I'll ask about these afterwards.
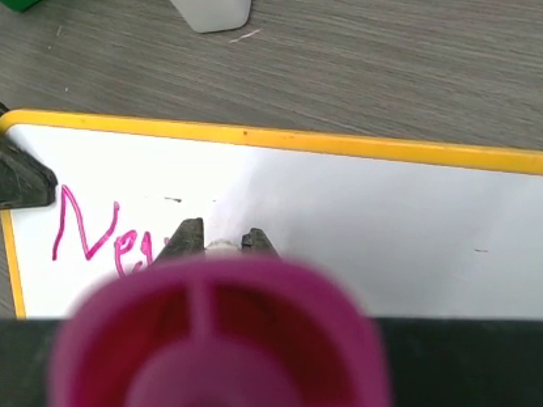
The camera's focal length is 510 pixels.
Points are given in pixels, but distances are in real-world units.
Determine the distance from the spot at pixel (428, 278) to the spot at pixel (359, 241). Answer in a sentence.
Taking depth into account, the spot at pixel (428, 278) and the spot at pixel (359, 241) are 2.3 centimetres apart.
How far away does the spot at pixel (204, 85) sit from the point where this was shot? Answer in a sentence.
The spot at pixel (204, 85) sits 36.3 centimetres from the camera.
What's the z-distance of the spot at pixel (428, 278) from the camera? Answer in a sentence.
Relative to the camera, the spot at pixel (428, 278) sits at a depth of 15.7 centimetres.
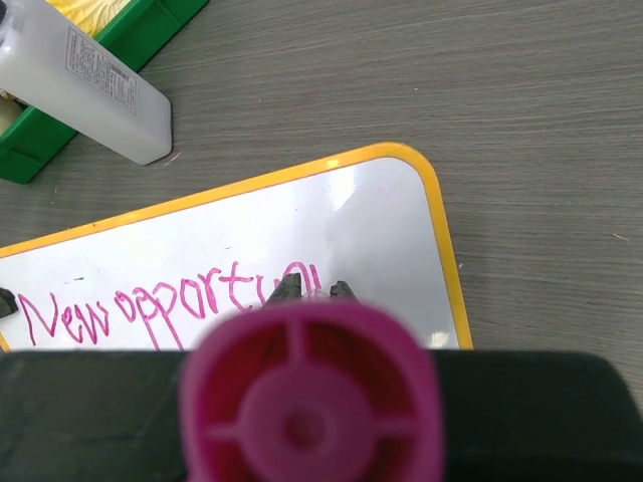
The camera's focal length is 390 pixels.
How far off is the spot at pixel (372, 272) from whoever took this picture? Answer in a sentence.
Looking through the camera, the spot at pixel (372, 272) is about 17.3 centimetres away.
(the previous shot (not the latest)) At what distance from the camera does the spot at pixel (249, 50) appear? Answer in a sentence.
The z-distance from the camera to the spot at pixel (249, 50) is 35.8 centimetres.
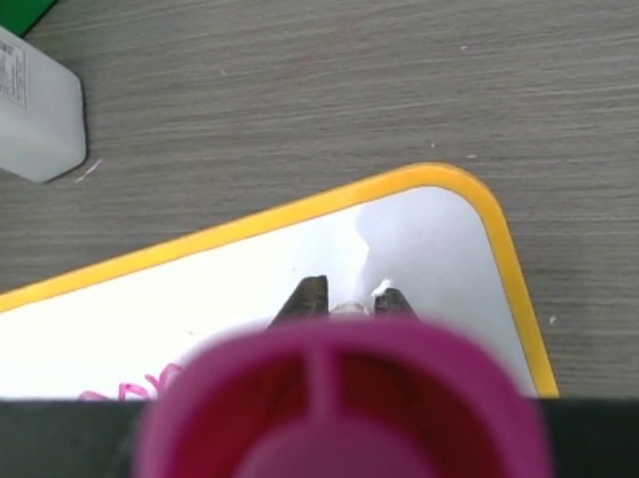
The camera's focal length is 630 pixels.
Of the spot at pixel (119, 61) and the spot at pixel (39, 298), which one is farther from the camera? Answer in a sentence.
From the camera's viewpoint, the farther of the spot at pixel (39, 298) and the spot at pixel (119, 61) is the spot at pixel (119, 61).
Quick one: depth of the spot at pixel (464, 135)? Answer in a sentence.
The spot at pixel (464, 135) sits 31.6 centimetres from the camera.
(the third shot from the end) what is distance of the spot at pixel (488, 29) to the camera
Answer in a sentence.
The spot at pixel (488, 29) lies at roughly 30.6 centimetres from the camera.
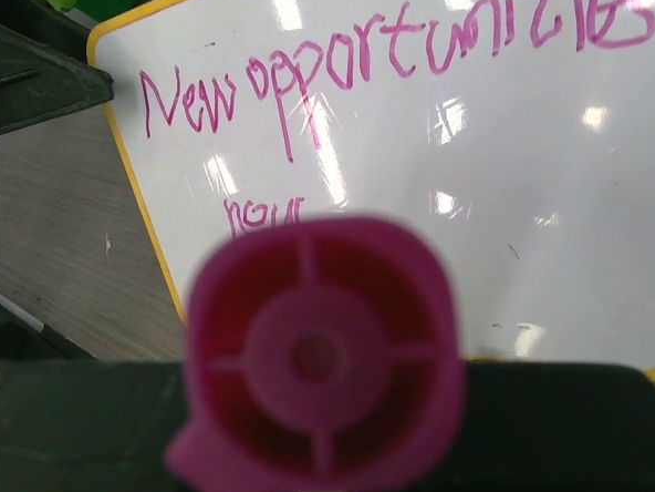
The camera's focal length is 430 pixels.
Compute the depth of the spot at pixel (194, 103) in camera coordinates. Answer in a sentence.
The spot at pixel (194, 103) sits 23.9 centimetres from the camera.
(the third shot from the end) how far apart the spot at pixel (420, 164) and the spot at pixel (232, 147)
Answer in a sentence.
The straight-line distance between the spot at pixel (420, 164) and the spot at pixel (232, 147) is 26.9 centimetres.
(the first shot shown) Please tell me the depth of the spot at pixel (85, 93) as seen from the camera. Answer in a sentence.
From the lens, the spot at pixel (85, 93) is about 40.0 centimetres away.
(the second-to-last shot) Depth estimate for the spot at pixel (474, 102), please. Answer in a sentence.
The distance between the lens and the spot at pixel (474, 102) is 31.9 centimetres.
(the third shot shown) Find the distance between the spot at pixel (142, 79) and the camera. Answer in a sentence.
The distance between the camera and the spot at pixel (142, 79) comes out to 42.7 centimetres.
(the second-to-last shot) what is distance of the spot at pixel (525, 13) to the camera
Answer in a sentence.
The spot at pixel (525, 13) sits 31.9 centimetres from the camera.
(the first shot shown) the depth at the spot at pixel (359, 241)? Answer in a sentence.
Measured from the camera, the spot at pixel (359, 241) is 16.2 centimetres away.
